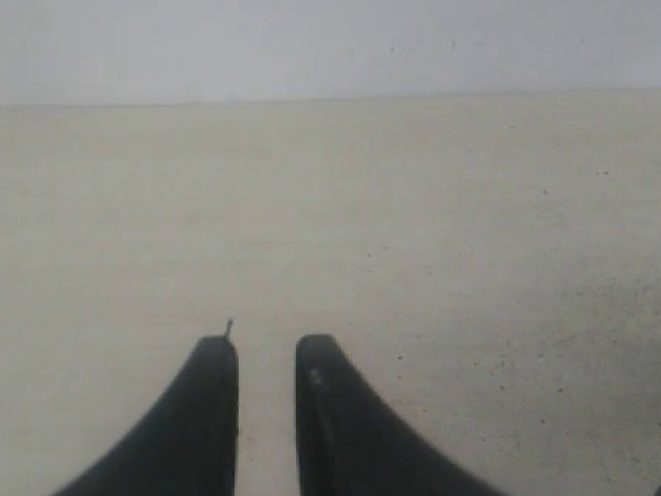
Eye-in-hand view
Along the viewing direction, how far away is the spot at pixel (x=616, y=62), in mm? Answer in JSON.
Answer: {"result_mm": 630}
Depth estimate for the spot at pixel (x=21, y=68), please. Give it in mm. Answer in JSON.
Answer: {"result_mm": 569}
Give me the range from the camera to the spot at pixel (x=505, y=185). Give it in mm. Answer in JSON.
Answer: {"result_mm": 518}
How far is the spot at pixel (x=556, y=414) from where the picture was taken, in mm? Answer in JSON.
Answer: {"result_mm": 346}
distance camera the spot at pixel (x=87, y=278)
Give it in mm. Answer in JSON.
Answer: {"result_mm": 411}
